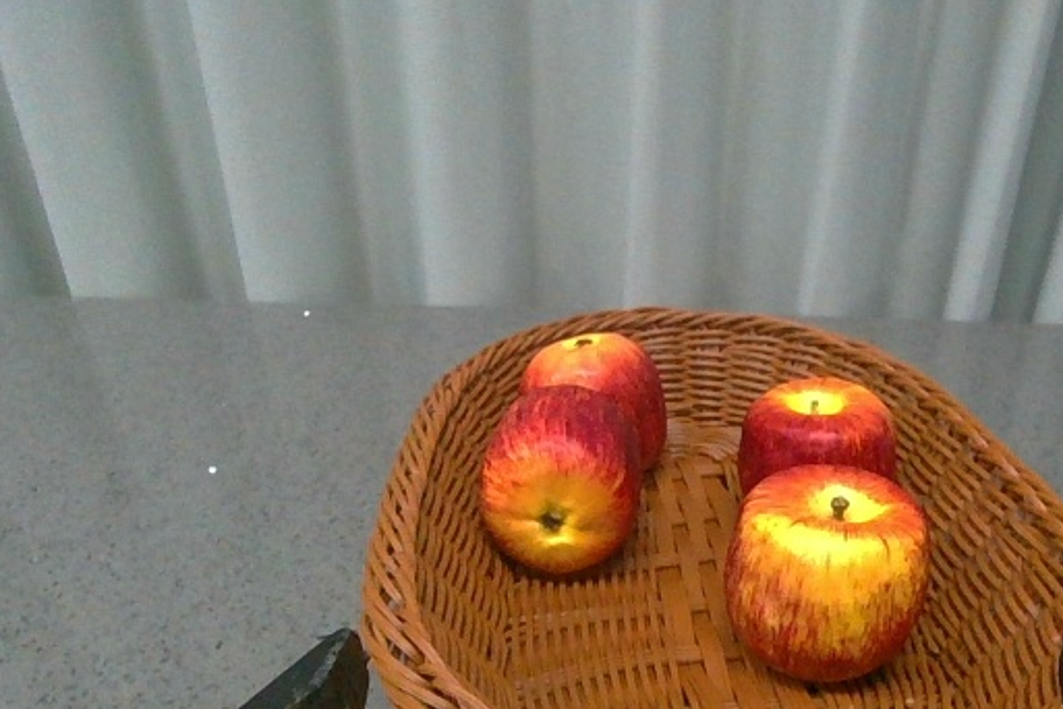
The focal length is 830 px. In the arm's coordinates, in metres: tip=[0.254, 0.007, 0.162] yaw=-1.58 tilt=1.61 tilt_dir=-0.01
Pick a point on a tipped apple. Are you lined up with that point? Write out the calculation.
Tipped apple: pixel (560, 481)
Spot straight below the gripper: below the image
Gap right in the image ≈ -0.031 m
Gap up in the image ≈ 0.194 m
Image right, in the arm's axes = (cos(yaw), sin(yaw)) = (cos(-1.58), sin(-1.58)) = (-0.009, -1.000)
Image up, in the arm's axes = (-sin(yaw), cos(yaw)) = (1.000, -0.009)
Move = gap right × image right + gap up × image up = -0.031 × (-0.009, -1.000) + 0.194 × (1.000, -0.009) = (0.194, 0.029) m
Target = tip + move = (0.254, 0.007) + (0.194, 0.029) = (0.448, 0.036) m
Length of the move = √(0.194² + 0.029²) = 0.196 m
Lined up (within 0.02 m)? 0.196 ≥ 0.02, so no
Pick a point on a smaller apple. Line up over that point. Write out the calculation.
Smaller apple: pixel (815, 428)
Spot straight below the gripper: below the image
Gap right in the image ≈ 0.069 m
Gap up in the image ≈ 0.220 m
Image right, in the arm's axes = (cos(yaw), sin(yaw)) = (cos(-1.58), sin(-1.58)) = (-0.009, -1.000)
Image up, in the arm's axes = (-sin(yaw), cos(yaw)) = (1.000, -0.009)
Move = gap right × image right + gap up × image up = 0.069 × (-0.009, -1.000) + 0.220 × (1.000, -0.009) = (0.219, -0.071) m
Target = tip + move = (0.254, 0.007) + (0.219, -0.071) = (0.473, -0.064) m
Length of the move = √(0.219² + (-0.071)²) = 0.230 m
Lined up to begin with (within 0.02 m)? 0.230 ≥ 0.02, so no
